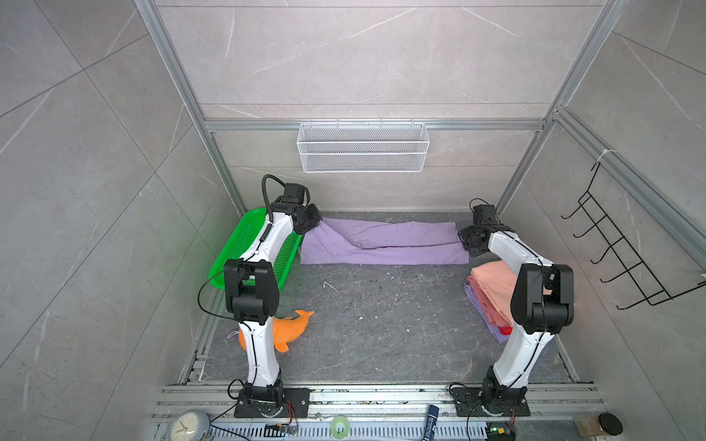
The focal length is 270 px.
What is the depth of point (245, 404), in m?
0.746
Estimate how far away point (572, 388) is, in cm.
78.9
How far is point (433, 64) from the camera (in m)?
0.800
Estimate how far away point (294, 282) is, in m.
0.999
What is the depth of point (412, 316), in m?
0.917
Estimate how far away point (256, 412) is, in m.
0.732
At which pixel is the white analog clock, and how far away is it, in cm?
(194, 425), 68.1 cm
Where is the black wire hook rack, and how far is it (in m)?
(588, 200), 0.773 m
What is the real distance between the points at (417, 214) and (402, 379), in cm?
68.5
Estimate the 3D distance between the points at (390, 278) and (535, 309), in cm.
53.8
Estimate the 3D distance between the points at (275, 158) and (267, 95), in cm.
23.9
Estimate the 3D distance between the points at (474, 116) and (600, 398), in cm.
93.7
